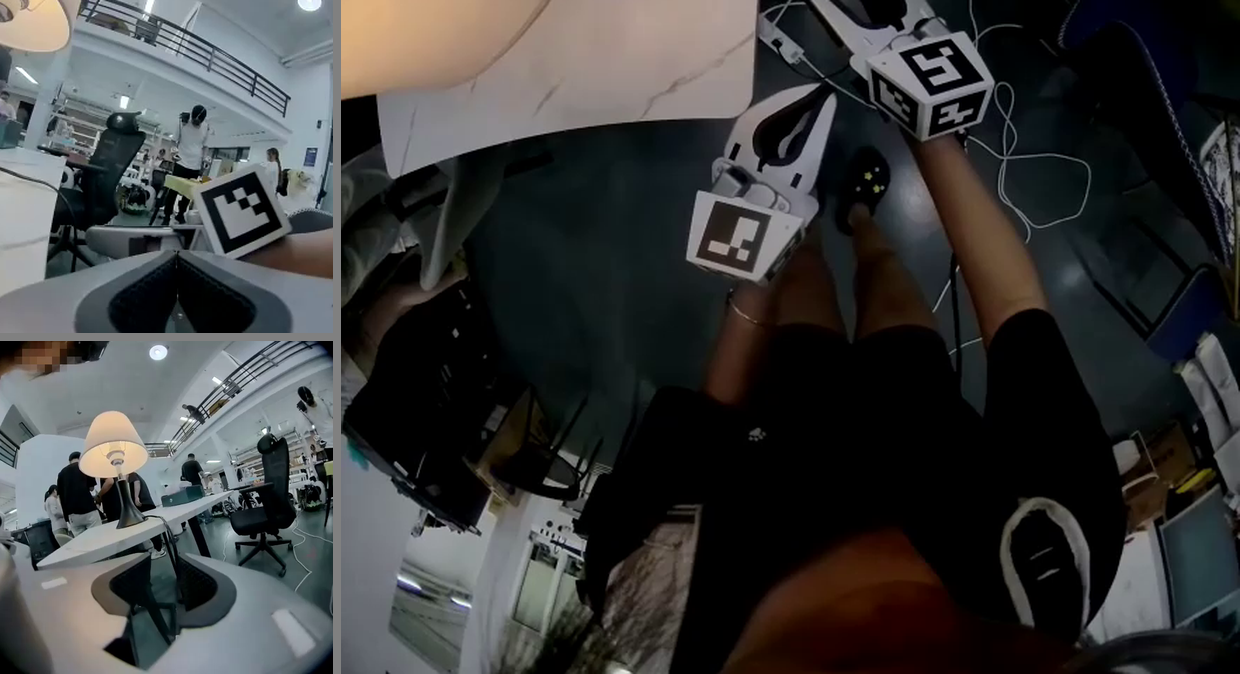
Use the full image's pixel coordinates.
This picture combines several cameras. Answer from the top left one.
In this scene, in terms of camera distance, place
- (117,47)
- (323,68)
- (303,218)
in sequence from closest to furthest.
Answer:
(303,218) → (117,47) → (323,68)

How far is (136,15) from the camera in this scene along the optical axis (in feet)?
9.802

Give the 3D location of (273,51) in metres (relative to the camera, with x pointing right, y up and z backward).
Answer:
(2.975, 3.260, -3.956)

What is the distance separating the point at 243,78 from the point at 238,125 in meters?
1.231

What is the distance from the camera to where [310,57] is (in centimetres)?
337.8

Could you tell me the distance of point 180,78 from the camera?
119.92 inches

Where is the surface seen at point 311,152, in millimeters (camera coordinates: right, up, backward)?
(3327, 310, -3367)

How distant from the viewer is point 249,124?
4.008m

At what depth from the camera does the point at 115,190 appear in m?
1.113

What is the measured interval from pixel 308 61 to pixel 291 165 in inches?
114.24

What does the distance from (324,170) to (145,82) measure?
4.336 meters

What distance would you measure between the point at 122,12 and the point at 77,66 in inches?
55.95

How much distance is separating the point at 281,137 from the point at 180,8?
14.774 ft

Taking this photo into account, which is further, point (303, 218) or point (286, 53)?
point (286, 53)

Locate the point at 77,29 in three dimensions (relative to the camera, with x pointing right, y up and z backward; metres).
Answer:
(-1.494, 2.263, -2.358)

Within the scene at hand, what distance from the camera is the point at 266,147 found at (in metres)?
4.670

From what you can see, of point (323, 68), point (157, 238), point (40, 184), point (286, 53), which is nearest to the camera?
point (157, 238)

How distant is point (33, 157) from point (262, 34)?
18.370 feet

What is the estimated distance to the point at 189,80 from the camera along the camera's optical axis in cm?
309.7

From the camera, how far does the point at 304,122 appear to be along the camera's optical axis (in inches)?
144.25

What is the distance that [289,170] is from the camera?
3.579 m

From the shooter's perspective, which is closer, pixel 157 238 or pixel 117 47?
pixel 157 238

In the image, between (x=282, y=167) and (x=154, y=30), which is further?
(x=282, y=167)
